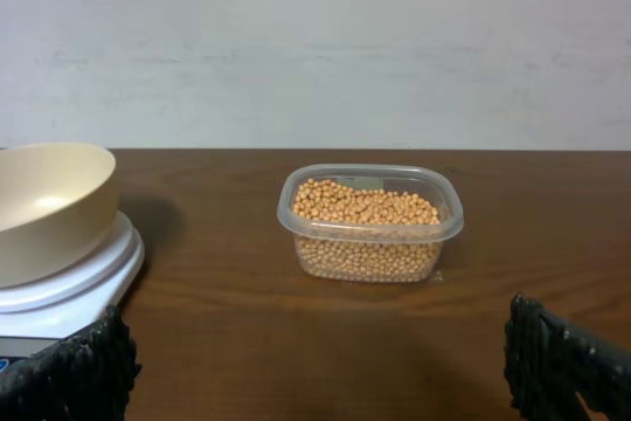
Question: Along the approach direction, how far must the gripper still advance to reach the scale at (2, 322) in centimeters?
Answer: Approximately 15.1 centimetres.

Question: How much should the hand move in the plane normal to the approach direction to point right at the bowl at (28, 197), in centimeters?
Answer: 28.6 centimetres left, then 7.6 centimetres down.

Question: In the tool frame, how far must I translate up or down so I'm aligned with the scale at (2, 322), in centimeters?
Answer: 12.6 centimetres down.

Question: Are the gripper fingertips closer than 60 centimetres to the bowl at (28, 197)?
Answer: yes

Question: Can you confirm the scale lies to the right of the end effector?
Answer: no

